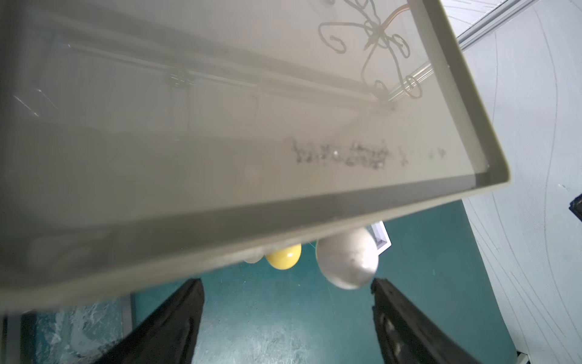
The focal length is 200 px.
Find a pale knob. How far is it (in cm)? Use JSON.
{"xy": [346, 261], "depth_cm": 8.9}
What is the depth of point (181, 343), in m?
0.082
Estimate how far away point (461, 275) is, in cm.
42.3
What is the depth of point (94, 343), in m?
0.165
